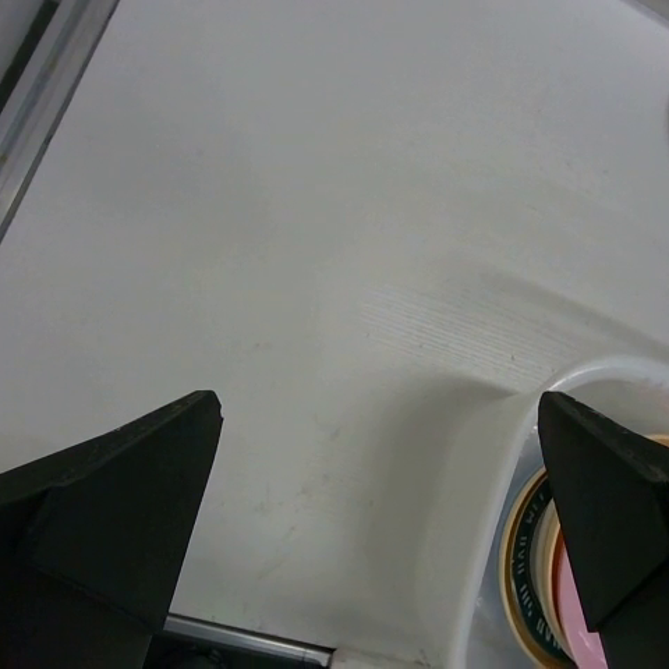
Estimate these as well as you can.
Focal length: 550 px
If the gripper moves 10 cm in the direction it points, is it still short of the bin at (516, 460), or not?
Answer: no
To center the gripper on the bin at (516, 460), go left or right? Answer in a sentence.
Answer: The side of the gripper that the bin at (516, 460) is on is the right.
